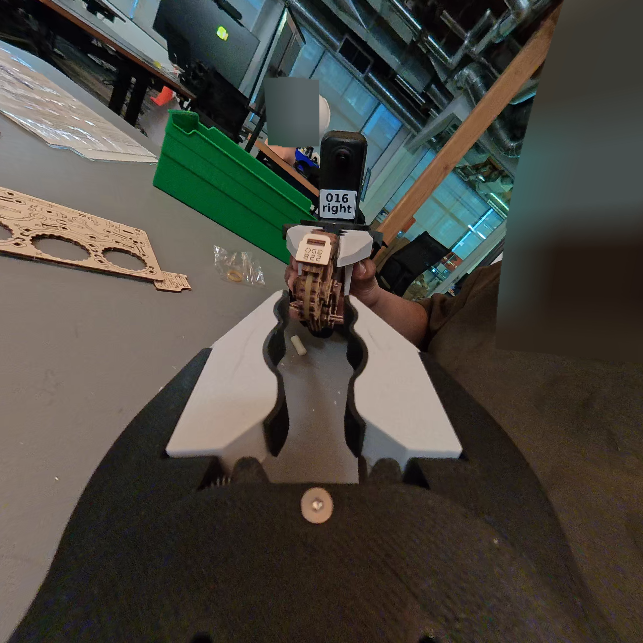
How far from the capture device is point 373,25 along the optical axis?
382.3 centimetres

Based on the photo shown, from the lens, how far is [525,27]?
8.003 ft

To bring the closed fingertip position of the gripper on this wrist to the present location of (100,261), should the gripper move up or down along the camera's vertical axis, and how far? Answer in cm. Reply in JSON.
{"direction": "up", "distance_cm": 3.4}

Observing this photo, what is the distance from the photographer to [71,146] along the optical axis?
33.7 cm

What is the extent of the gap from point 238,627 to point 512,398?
9.65 inches

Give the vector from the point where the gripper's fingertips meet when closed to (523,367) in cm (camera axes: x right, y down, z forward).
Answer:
(17.1, 5.3, 7.5)

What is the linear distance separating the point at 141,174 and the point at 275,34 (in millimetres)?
918

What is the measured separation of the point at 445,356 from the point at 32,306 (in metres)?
0.349

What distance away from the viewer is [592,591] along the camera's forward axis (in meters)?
0.130

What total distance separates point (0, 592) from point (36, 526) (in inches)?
0.73

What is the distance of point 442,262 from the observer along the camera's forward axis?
483.0cm

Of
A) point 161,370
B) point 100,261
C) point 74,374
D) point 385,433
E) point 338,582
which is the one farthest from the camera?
point 100,261

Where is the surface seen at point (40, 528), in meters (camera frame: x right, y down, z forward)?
(-0.109, 0.081, 0.105)

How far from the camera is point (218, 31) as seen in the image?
14.560 ft

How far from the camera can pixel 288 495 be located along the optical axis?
2.03 inches

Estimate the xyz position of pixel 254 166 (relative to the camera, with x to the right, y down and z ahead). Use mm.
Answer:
(-143, -330, 576)

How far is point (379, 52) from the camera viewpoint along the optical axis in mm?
4065

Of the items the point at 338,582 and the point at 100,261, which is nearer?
the point at 338,582

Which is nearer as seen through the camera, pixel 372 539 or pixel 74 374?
pixel 372 539

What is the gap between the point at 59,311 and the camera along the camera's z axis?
0.570 feet

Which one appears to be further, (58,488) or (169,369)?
(169,369)

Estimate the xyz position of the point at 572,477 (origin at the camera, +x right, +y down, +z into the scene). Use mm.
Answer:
(150, 94, 162)

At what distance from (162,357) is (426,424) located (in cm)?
19.0

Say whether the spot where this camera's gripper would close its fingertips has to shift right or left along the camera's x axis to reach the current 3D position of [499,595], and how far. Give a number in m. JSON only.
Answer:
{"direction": "right", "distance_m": 0.027}

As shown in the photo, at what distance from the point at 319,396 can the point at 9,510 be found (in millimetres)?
210

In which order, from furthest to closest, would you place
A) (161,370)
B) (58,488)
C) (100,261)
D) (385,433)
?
(100,261), (161,370), (58,488), (385,433)

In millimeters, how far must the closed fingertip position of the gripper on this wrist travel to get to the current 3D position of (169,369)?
125
